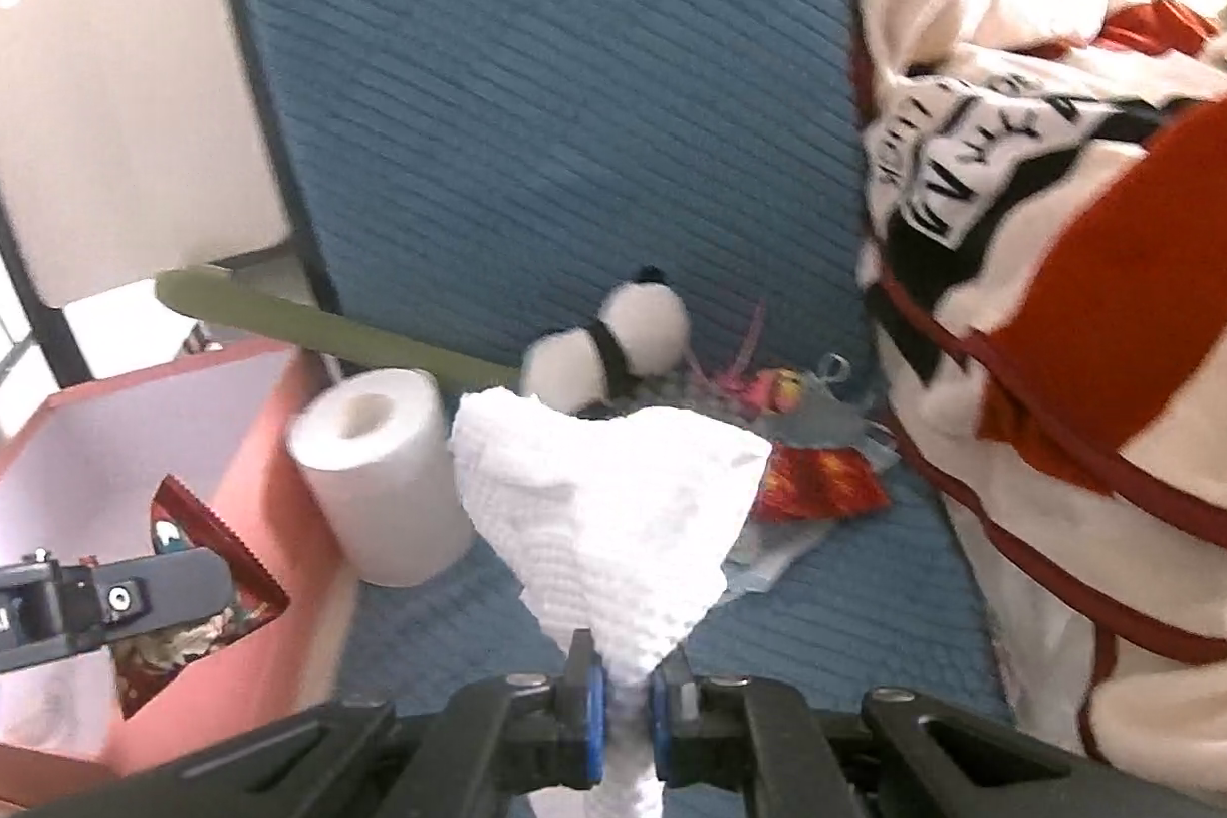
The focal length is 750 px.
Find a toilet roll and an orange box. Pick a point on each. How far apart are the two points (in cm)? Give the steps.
Toilet roll: at (367, 443), depth ≈ 40.3 cm
Orange box: at (72, 484), depth ≈ 55.0 cm
Offset in the image plane ≈ 35.8 cm
Depth offset = 55.0 - 40.3 = 14.7 cm
Distance = sqrt(offset in the image plane^2 + depth offset^2) = sqrt(35.8^2 + 14.7^2) = 38.7 cm
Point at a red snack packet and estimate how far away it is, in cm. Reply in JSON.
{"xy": [151, 660], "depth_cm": 17.0}
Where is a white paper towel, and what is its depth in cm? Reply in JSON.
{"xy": [614, 520], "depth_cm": 13.6}
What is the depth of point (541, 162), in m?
0.425
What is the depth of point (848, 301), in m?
0.475
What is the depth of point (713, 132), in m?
0.414
